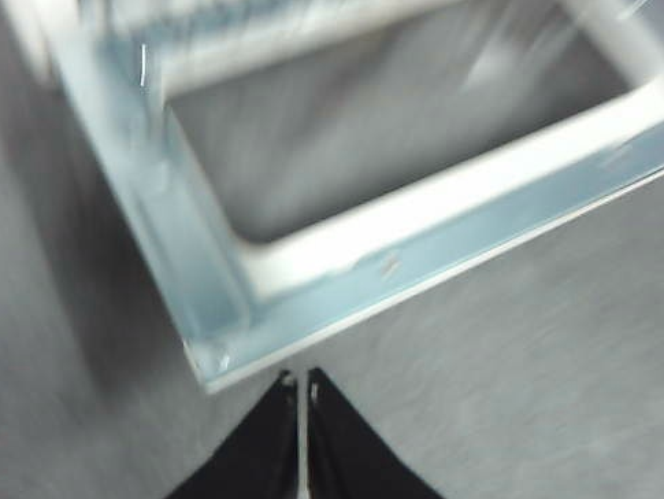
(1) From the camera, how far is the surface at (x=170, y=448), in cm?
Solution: 25.0
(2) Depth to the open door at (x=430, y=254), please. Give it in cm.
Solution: 25.6
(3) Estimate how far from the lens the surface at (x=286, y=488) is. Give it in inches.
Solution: 3.7
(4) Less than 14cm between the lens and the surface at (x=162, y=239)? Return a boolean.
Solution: false
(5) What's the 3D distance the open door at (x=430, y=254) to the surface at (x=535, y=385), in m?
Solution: 0.087
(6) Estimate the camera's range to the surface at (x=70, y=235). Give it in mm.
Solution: 274
